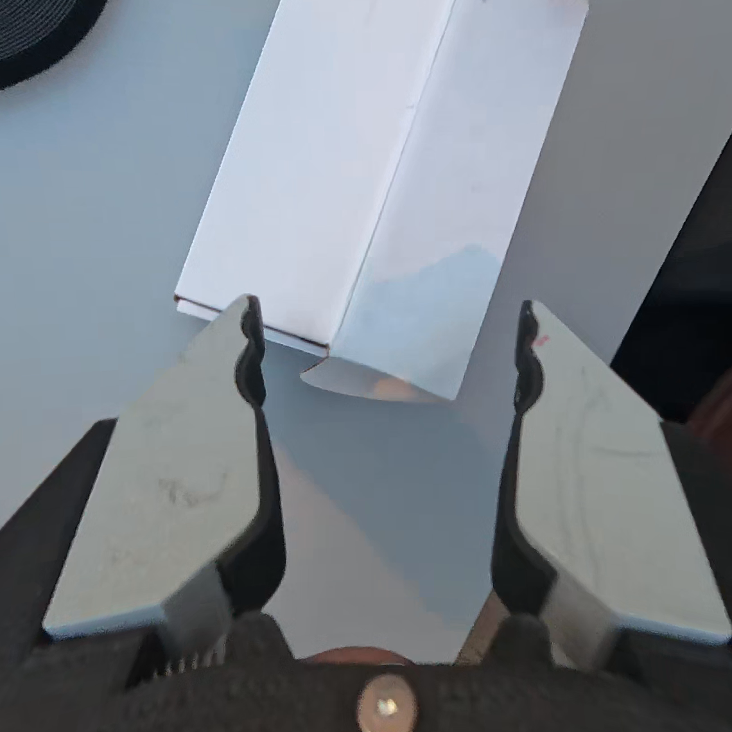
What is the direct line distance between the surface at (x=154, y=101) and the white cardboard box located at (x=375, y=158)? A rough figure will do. roughly 17 cm
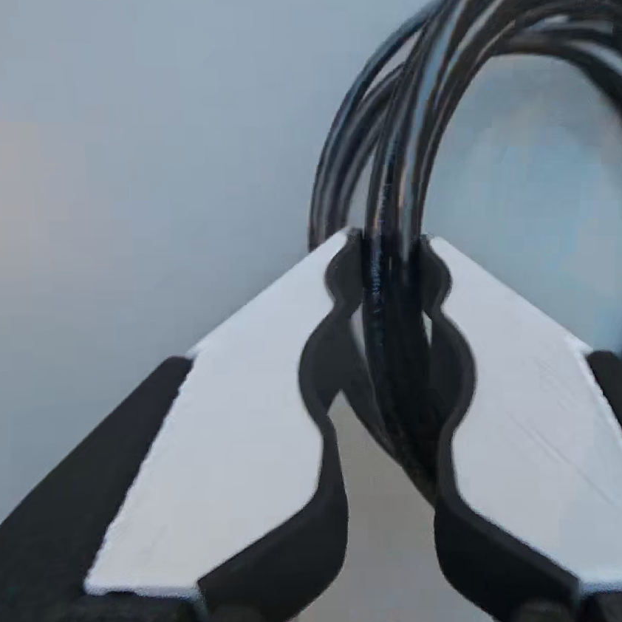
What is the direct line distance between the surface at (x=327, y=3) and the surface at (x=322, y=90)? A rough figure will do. roughly 3 cm
